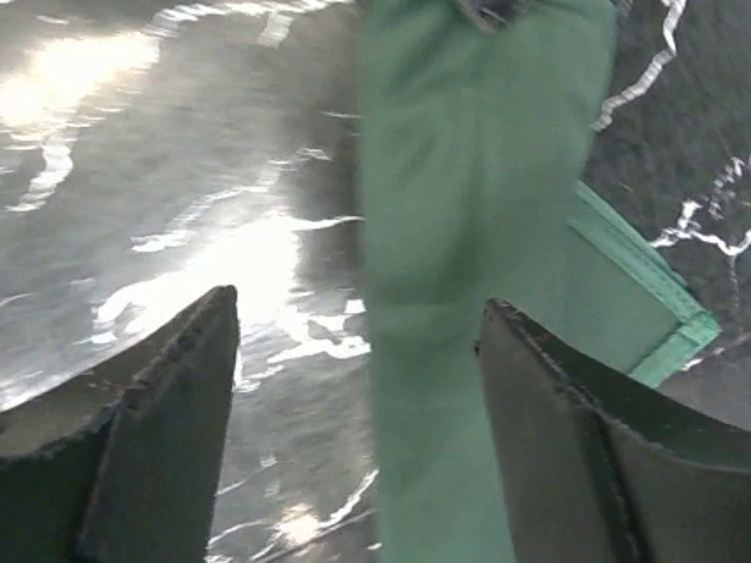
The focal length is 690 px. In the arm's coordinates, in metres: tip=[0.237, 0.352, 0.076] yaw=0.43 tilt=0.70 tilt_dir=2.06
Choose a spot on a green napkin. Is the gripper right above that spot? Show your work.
Green napkin: pixel (475, 134)
Where the gripper would land: (363, 250)
Gap right in the image ≈ 0.033 m
Gap up in the image ≈ 0.036 m
Image right, in the arm's axes = (cos(yaw), sin(yaw)) = (cos(0.43), sin(0.43)) = (0.909, 0.417)
Image up, in the arm's axes = (-sin(yaw), cos(yaw)) = (-0.417, 0.909)
Move = gap right × image right + gap up × image up = 0.033 × (0.909, 0.417) + 0.036 × (-0.417, 0.909) = (0.015, 0.046) m
Target = tip + move = (0.237, 0.352) + (0.015, 0.046) = (0.252, 0.398) m
Distance to move = √(0.015² + 0.046²) = 0.048 m
Lined up (within 0.02 m)? 0.048 ≥ 0.02, so no
